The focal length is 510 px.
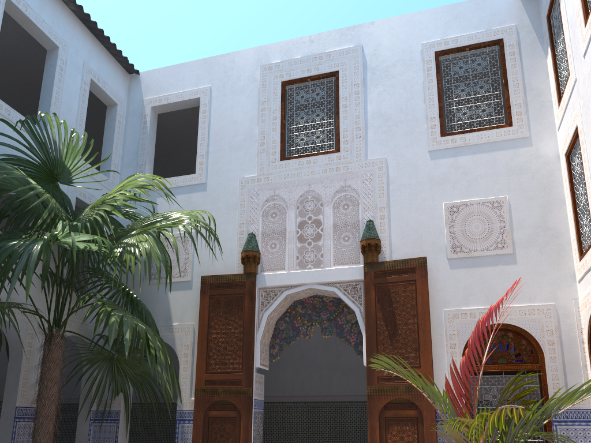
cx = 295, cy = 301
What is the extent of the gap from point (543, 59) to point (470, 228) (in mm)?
1790

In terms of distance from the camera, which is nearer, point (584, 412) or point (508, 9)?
point (584, 412)

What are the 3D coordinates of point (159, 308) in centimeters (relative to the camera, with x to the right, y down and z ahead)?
(-144, 7, 534)

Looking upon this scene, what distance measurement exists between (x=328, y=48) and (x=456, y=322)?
3.29 m

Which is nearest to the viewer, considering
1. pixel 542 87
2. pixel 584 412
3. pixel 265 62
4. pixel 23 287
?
pixel 584 412

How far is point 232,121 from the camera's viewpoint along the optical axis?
564cm

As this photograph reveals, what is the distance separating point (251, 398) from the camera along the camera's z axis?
15.5 ft

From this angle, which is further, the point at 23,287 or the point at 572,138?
the point at 23,287

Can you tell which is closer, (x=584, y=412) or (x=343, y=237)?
(x=584, y=412)

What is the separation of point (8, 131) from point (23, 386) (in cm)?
223

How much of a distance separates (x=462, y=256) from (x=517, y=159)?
3.41ft

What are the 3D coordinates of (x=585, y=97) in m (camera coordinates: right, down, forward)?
(2.10, -1.48, 3.66)

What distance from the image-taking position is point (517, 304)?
432 centimetres

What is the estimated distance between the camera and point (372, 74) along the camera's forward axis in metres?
5.26

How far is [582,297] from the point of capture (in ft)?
13.4

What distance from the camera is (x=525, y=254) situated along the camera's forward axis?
4.40 metres

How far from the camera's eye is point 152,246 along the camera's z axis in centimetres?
388

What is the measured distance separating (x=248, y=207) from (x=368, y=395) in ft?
7.59

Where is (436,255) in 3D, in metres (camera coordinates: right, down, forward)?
(1.29, -0.42, 4.62)

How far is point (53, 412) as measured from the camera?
159 inches

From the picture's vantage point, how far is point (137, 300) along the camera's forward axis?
481 centimetres

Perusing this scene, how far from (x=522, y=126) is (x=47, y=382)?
4709 millimetres

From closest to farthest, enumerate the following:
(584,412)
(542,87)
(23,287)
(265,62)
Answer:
(584,412)
(23,287)
(542,87)
(265,62)
